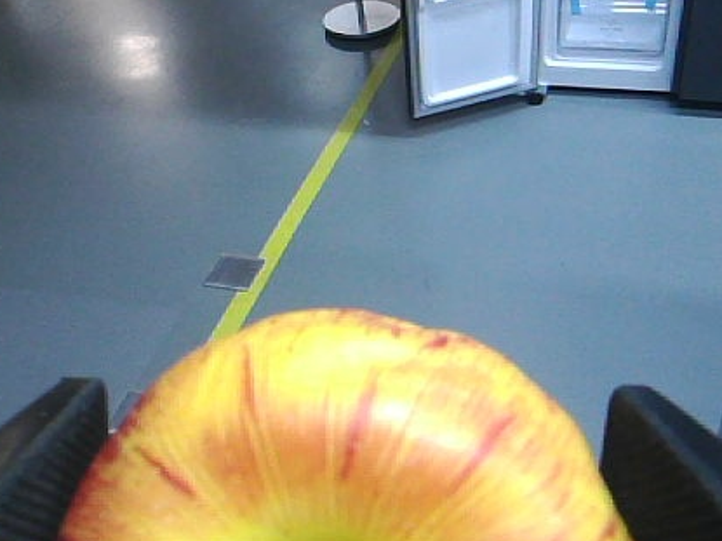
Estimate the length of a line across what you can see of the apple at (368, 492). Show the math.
True size ≈ 5.8 cm
Opposite edges: (79, 492), (606, 492)
Apparent size = 606 − 79 = 527 px
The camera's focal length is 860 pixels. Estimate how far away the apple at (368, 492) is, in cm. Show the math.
Depth = focal length × true size ÷ apparent size = 860 × 5.8 ÷ 527 = 9.5 cm
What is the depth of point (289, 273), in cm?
199.3
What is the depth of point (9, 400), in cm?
176.3
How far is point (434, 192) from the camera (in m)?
2.182
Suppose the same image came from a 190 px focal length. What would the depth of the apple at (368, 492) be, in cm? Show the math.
Depth = focal length × true size ÷ apparent size = 190 × 5.8 ÷ 527 = 2.1 cm
